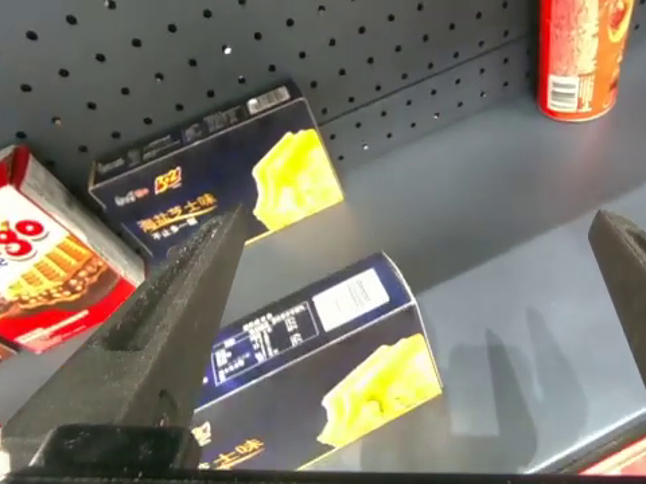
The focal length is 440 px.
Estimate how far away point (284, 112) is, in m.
0.321
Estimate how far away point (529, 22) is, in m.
0.390
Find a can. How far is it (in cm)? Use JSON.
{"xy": [582, 24], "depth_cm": 33.1}
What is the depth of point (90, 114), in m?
0.308
